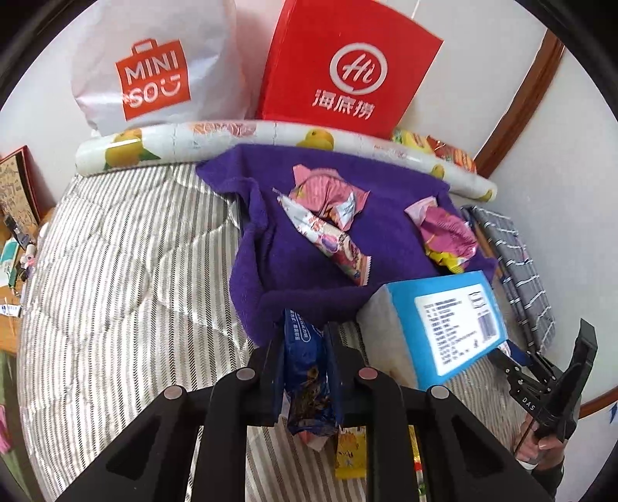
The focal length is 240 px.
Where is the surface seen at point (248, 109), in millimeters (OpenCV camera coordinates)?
(-86, -241, 295)

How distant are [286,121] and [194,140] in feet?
0.475

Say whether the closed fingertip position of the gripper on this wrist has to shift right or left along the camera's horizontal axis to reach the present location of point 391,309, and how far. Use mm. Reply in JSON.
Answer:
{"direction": "right", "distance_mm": 62}

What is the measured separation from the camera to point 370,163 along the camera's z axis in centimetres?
31.8

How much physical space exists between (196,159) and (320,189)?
0.164 m

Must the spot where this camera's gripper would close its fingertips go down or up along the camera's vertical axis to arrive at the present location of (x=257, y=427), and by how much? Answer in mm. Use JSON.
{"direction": "down", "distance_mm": 80}

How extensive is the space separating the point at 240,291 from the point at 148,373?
0.099 metres

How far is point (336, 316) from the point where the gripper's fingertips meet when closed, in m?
0.066

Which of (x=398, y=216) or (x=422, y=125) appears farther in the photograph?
(x=422, y=125)

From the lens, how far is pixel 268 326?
0.162 m

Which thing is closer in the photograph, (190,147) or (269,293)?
(269,293)

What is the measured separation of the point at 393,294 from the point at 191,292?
0.527 ft

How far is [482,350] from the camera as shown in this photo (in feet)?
0.524

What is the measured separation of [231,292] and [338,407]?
0.114m

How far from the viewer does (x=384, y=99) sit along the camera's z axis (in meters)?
0.283

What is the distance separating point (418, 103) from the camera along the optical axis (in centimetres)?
40.8

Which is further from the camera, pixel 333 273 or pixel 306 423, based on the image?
pixel 333 273

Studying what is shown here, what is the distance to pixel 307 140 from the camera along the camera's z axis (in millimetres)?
274

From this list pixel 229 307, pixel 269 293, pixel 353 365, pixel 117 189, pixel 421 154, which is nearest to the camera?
pixel 353 365

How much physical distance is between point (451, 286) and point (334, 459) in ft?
0.582

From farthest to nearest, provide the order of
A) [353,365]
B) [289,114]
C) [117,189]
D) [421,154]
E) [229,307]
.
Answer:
[421,154], [289,114], [117,189], [229,307], [353,365]

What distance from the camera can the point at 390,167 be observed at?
1.085 feet

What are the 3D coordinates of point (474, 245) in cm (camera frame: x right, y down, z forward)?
(20.2, -2.8, 22.9)

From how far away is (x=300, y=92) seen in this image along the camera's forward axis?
0.867 feet

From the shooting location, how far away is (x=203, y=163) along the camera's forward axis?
25.8cm

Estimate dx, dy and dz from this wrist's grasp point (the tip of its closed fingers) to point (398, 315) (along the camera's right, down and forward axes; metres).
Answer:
(0.065, -0.002, 0.024)

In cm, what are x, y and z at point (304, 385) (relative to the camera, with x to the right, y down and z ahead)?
(0.0, 5.2, 9.6)
